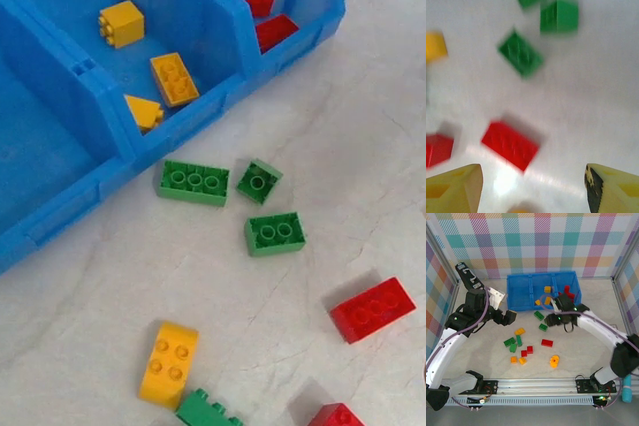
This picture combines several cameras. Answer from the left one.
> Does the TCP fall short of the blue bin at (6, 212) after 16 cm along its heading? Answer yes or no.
yes
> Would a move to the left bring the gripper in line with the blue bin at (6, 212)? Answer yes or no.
yes
